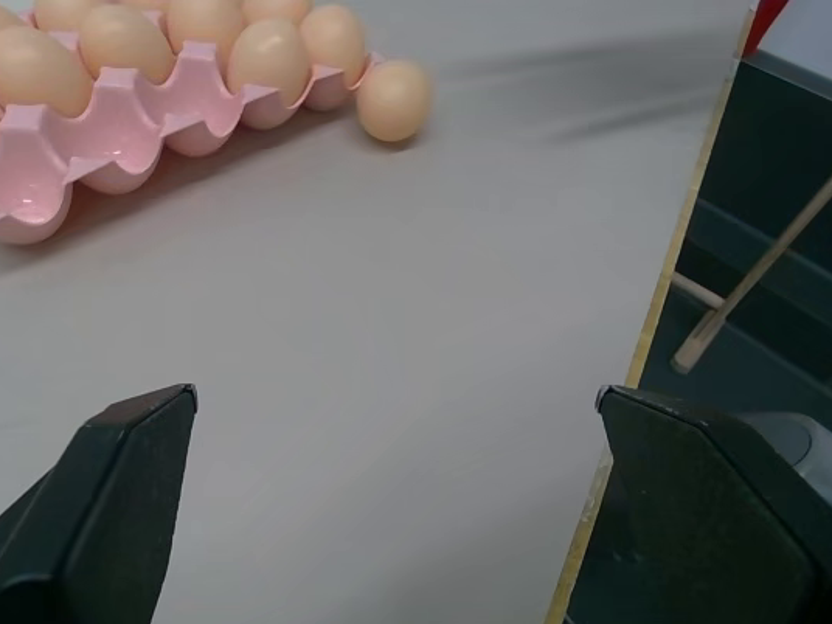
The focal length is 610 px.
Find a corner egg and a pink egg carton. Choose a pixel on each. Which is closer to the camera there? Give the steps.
Corner egg: pixel (117, 38), depth ≈ 26.9 cm
Pink egg carton: pixel (14, 197), depth ≈ 24.2 cm
Comparison: 24.2 < 26.9
Answer: pink egg carton
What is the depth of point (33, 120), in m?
0.245
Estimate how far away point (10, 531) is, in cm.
6.4
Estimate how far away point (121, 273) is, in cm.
24.1
